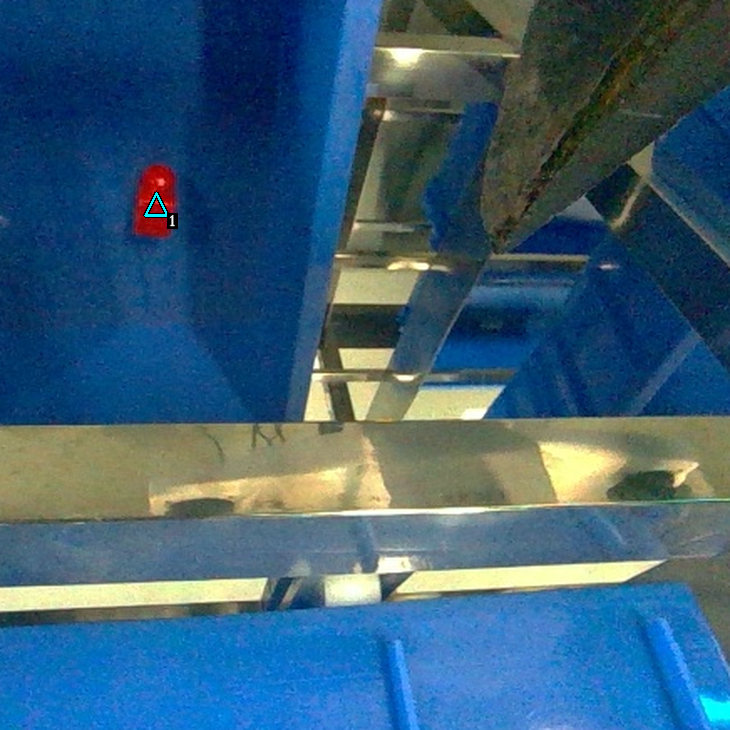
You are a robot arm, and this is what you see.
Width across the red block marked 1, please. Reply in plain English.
That'd be about 3.6 cm.
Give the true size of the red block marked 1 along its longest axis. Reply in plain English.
Around 6.2 cm, longest side.
